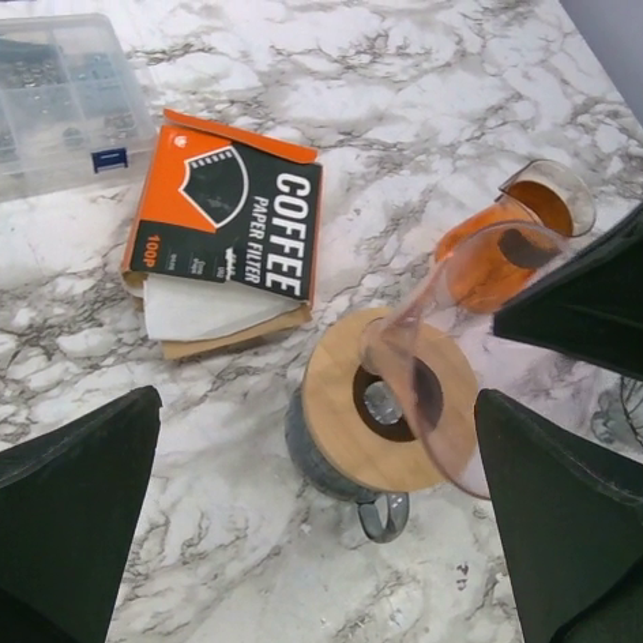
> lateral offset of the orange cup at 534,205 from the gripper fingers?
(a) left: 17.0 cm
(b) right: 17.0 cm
b
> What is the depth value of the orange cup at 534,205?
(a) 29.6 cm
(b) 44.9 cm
b
